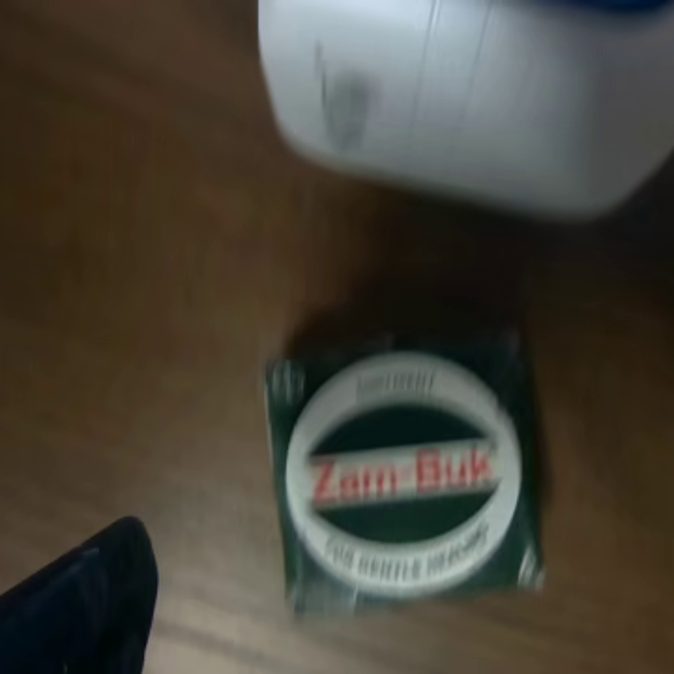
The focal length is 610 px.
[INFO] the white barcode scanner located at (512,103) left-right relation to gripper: Right
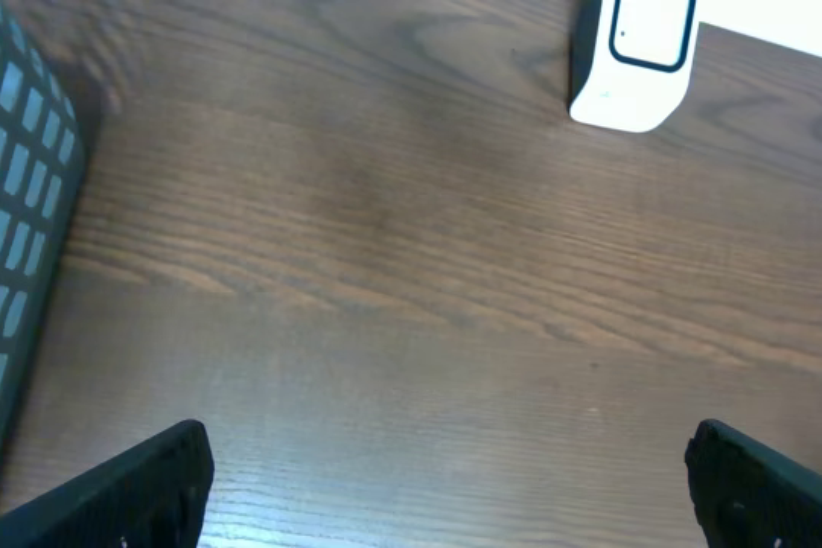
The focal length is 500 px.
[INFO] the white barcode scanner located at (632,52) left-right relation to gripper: Right
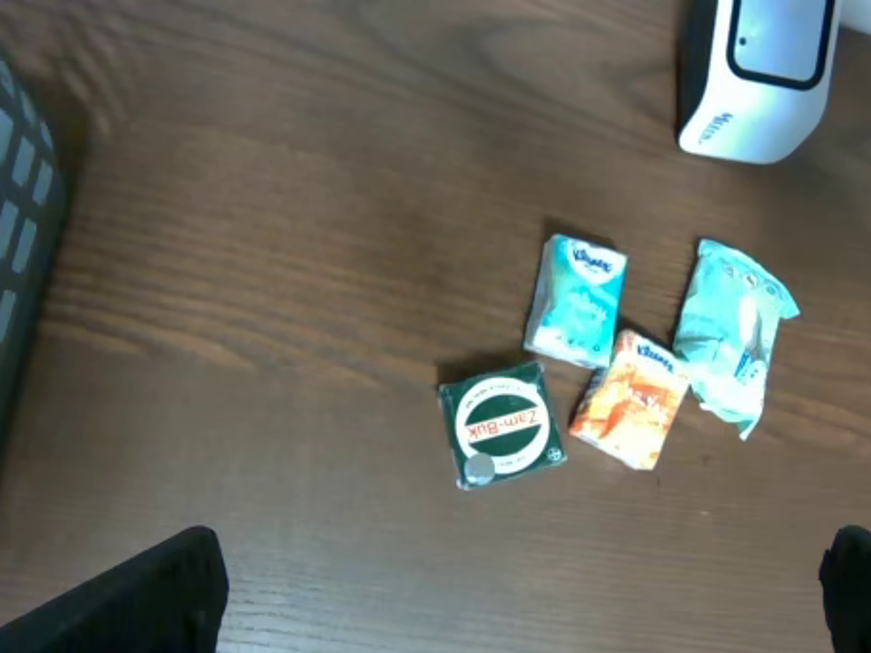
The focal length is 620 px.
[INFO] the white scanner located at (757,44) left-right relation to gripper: Right
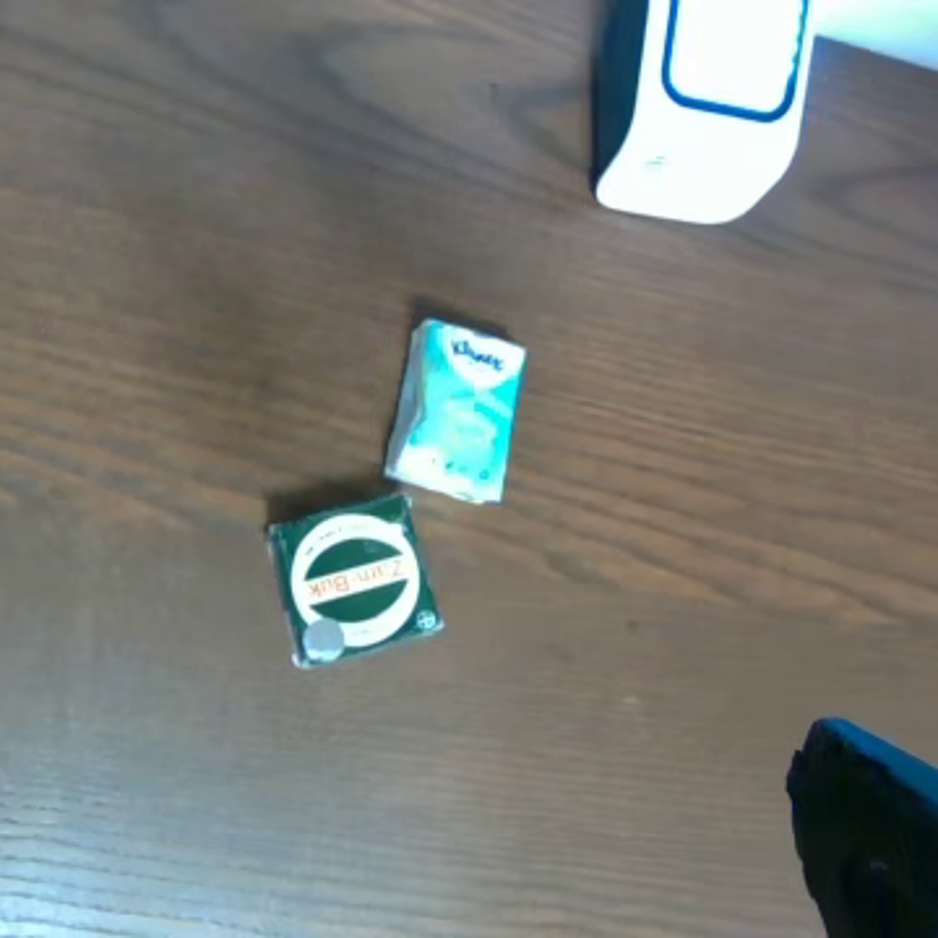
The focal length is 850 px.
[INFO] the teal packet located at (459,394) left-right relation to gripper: Right
